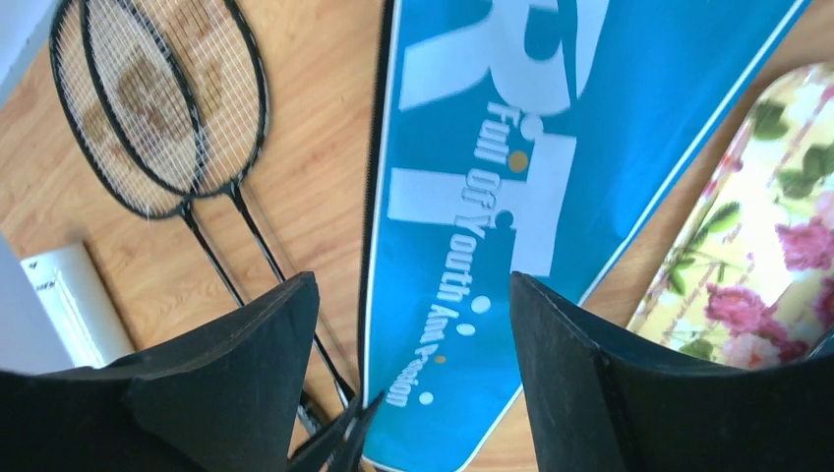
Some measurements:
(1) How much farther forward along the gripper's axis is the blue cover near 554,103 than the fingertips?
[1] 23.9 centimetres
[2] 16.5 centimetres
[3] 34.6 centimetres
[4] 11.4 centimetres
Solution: [4]
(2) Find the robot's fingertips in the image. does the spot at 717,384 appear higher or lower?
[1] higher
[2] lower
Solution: [2]
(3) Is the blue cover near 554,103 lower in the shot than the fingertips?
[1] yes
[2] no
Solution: [2]
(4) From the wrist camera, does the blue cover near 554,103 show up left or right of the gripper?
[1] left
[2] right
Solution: [2]
